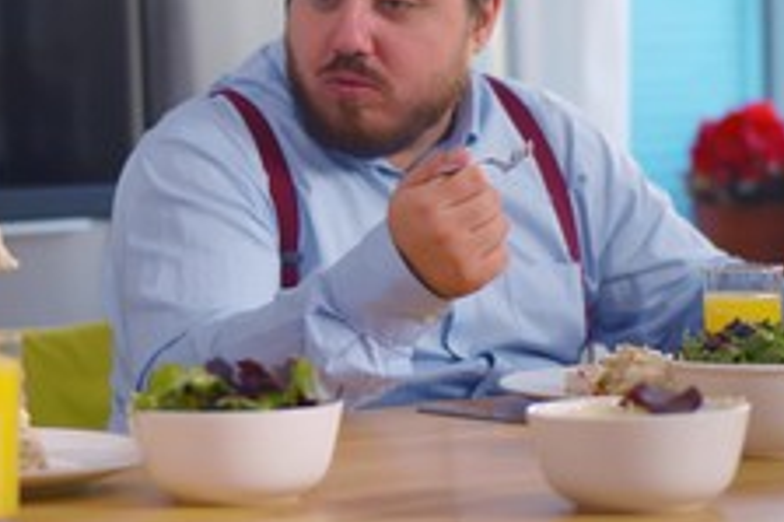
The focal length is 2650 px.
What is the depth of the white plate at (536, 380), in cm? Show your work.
Edge pixels: (498, 384), (572, 379)
Physical size: about 6.6 cm
Size in pixels = sqrt((572 - 498)^2 + (384 - 379)^2) = 74 px
Depth = focal length * physical size / size in pixels = 2650 * 6.6 / 74 = 236.4 cm
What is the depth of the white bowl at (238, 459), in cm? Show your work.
Edge pixels: (134, 441), (340, 431)
Physical size: about 14.0 cm
Size in pixels = sqrt((340 - 134)^2 + (441 - 431)^2) = 206 px
Depth = focal length * physical size / size in pixels = 2650 * 14.0 / 206 = 180.1 cm
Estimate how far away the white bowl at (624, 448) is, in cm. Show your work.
Edge pixels: (533, 455), (743, 455)
Physical size: about 14.0 cm
Size in pixels = 743 - 533 = 210 px
Depth = focal length * physical size / size in pixels = 2650 * 14.0 / 210 = 176.7 cm
